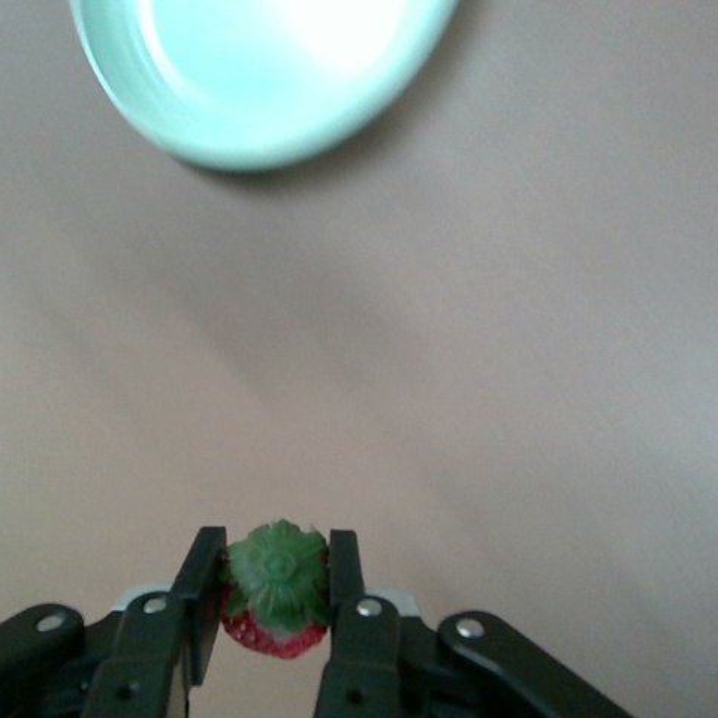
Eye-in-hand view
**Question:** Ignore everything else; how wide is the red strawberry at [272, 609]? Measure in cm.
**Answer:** 2.5

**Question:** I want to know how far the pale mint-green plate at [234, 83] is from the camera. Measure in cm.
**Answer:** 28.5

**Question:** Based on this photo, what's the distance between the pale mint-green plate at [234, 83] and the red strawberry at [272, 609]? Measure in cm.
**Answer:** 25.1

